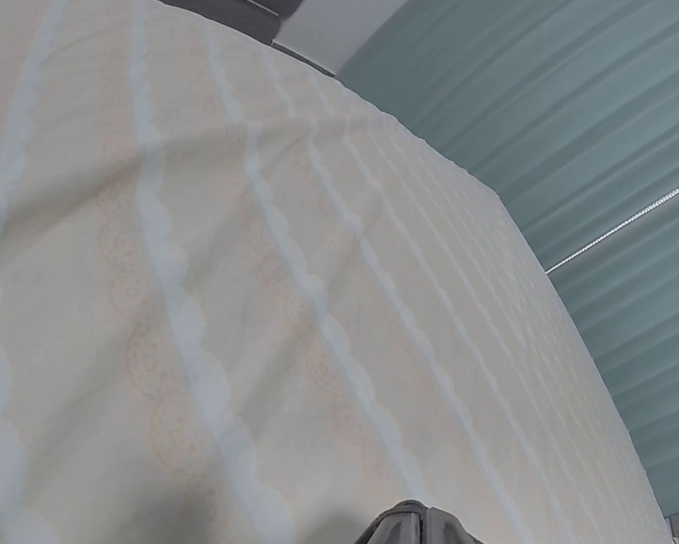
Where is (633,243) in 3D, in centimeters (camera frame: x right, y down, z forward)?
(107.3, -17.0, 93.4)

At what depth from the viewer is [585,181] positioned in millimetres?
1068

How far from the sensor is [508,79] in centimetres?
129.0

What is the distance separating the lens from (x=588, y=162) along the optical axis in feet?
3.480

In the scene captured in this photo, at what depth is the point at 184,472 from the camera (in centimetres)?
9.7

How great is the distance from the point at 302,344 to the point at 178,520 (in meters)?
0.097

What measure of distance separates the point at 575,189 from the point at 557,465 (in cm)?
122.3

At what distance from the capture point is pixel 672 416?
2.524 ft

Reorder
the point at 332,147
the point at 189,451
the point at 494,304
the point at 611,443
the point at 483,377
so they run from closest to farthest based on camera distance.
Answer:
1. the point at 189,451
2. the point at 483,377
3. the point at 332,147
4. the point at 494,304
5. the point at 611,443

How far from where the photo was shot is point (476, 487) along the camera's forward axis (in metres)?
0.170

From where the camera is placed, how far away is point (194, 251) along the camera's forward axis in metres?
0.159

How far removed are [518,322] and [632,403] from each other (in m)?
1.089

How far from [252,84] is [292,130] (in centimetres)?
7.2

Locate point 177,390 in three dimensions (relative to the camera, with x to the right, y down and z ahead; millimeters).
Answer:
(-62, 41, 115)

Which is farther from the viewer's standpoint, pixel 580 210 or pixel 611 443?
pixel 580 210

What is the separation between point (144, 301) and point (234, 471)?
0.246 feet

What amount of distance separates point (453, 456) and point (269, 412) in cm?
12.5

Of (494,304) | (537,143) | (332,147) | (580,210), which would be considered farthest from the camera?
(537,143)

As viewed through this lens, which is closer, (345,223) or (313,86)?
(345,223)

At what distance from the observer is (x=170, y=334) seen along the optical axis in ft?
0.416

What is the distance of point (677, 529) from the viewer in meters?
0.610

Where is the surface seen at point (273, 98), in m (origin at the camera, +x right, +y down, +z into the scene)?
(-0.069, -0.170, 0.320)

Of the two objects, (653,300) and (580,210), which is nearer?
(653,300)
